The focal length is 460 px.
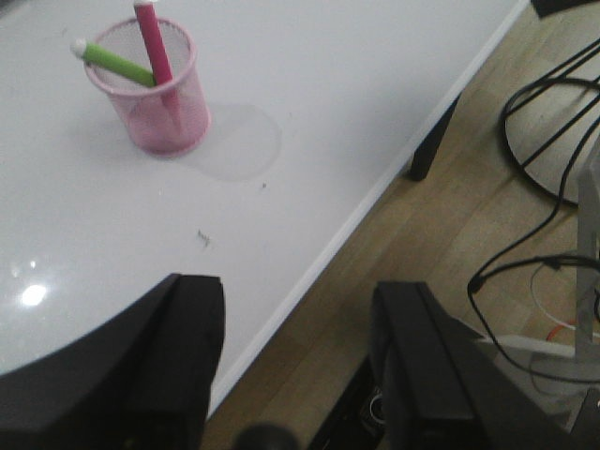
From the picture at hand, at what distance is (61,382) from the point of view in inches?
2.72

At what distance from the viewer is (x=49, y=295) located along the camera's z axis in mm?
384

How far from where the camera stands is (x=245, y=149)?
448mm

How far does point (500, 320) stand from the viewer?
1153mm

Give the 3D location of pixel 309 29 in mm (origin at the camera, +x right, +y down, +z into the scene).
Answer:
(10, -195, 516)

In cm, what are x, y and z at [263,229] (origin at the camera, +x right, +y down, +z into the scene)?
(-3.3, 2.3, 41.2)

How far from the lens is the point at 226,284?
390 mm

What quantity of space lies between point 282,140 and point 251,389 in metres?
0.808

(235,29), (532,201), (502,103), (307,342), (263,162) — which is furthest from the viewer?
(502,103)

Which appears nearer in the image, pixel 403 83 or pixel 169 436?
pixel 169 436

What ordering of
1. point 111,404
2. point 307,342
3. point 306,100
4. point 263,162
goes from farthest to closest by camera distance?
point 307,342 > point 306,100 > point 263,162 > point 111,404

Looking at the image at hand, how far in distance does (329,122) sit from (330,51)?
94 mm

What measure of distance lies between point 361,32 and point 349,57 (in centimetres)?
4.0

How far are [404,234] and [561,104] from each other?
2.275ft

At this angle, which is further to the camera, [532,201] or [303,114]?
[532,201]

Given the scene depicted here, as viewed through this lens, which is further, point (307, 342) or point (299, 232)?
point (307, 342)

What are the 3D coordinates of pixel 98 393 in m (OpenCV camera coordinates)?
(-0.030, 0.028, 0.069)

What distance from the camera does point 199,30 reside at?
0.514 m

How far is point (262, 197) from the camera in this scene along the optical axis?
0.426 metres

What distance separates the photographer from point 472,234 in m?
1.260

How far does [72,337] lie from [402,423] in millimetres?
357

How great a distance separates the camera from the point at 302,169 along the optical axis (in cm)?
43.8

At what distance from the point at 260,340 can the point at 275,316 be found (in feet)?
0.074
